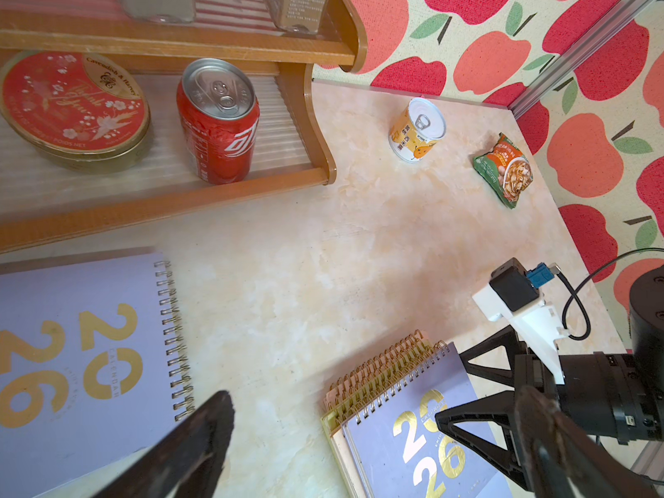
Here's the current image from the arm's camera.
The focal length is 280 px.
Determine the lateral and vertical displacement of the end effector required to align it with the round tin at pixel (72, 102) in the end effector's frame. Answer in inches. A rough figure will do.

Left by 10 inches, up by 3 inches

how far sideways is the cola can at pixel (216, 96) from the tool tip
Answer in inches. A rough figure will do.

Left by 5 inches

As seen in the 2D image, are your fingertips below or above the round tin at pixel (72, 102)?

Below

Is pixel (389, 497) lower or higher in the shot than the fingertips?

Lower

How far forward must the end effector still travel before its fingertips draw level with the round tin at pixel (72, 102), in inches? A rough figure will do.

8 inches

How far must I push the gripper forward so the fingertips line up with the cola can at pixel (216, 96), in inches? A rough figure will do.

8 inches

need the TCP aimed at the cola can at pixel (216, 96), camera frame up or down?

Up

